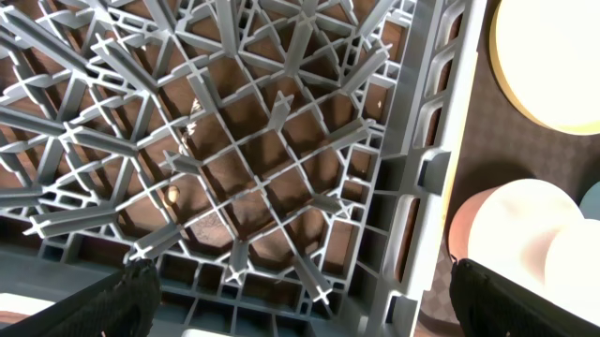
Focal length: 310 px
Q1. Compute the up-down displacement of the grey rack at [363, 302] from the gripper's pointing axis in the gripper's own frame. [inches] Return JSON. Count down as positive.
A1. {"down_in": 5.2}

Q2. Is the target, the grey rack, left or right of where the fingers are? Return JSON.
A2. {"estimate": "right"}

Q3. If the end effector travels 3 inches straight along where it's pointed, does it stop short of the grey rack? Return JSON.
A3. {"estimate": true}

